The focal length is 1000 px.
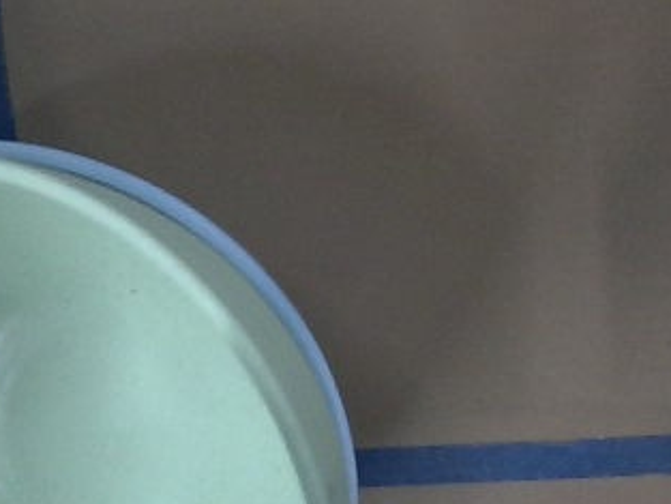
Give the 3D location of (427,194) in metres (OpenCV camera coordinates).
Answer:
(0.021, -0.013, 0.222)

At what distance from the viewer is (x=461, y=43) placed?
0.706 feet

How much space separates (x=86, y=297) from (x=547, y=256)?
0.10 metres

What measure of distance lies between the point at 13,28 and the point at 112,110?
0.091ft

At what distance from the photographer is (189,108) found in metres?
0.22

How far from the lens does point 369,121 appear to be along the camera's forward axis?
0.720 ft

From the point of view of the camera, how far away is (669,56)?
0.21 metres

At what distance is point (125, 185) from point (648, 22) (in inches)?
4.68

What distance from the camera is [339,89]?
0.22 m

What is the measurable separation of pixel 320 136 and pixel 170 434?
0.240 feet

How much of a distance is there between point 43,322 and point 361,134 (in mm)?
80

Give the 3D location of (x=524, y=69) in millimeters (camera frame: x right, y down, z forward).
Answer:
(41, -39, 216)

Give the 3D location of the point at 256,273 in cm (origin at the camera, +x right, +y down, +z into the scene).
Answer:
(-1.8, 0.5, 22.2)

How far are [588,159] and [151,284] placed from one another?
0.323 feet

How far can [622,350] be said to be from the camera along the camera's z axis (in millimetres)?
228

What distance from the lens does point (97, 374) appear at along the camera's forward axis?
0.22m

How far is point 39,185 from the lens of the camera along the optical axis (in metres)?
0.17

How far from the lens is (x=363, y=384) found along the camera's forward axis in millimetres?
232

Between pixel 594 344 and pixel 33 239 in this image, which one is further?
pixel 594 344

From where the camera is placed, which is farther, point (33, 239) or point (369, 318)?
point (369, 318)

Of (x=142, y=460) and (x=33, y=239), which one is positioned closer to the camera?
(x=33, y=239)
